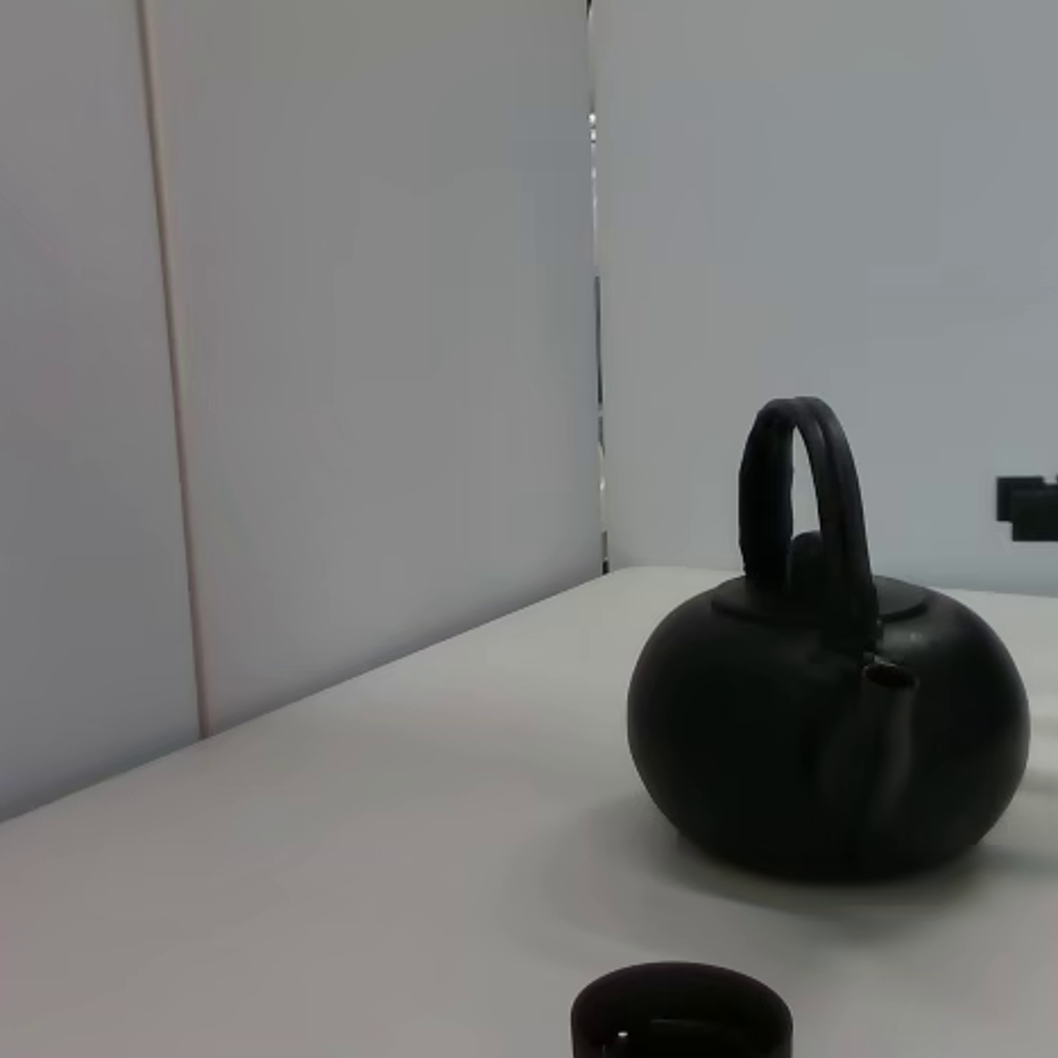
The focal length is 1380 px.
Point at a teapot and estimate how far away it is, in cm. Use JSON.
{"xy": [830, 712], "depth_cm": 40.6}
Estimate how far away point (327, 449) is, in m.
0.708
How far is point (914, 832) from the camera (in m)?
0.419
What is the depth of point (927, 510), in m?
0.851
